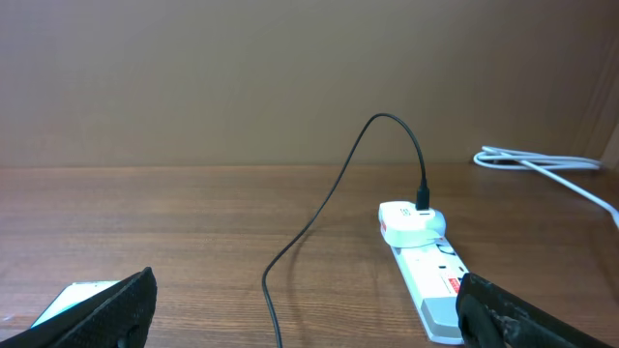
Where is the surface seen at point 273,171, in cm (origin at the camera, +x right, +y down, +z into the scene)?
(-6.4, -0.3, 60.7)

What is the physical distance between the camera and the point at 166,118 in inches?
23.76

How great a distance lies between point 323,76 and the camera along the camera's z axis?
557 millimetres

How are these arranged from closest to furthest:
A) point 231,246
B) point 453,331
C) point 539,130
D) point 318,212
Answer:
point 453,331 → point 231,246 → point 318,212 → point 539,130

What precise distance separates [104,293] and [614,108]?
77.2cm

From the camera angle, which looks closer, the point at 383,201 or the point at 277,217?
the point at 277,217

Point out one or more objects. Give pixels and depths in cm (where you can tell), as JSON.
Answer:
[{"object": "cable", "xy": [330, 195]}, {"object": "socket", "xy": [432, 284], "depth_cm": 30.6}]

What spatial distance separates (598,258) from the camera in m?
0.366

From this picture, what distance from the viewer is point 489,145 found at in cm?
60.1

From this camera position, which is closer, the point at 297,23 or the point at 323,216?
the point at 323,216

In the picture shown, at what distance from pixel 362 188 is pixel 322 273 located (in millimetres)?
209

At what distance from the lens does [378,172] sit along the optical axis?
1.929 ft

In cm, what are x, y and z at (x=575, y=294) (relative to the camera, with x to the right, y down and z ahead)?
(27.6, 12.4, 31.9)

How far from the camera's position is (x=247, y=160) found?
636 millimetres

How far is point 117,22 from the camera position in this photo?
53.1cm

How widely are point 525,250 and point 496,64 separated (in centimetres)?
32.8

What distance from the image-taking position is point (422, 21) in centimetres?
51.2

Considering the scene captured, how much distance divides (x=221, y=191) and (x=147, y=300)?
0.461m
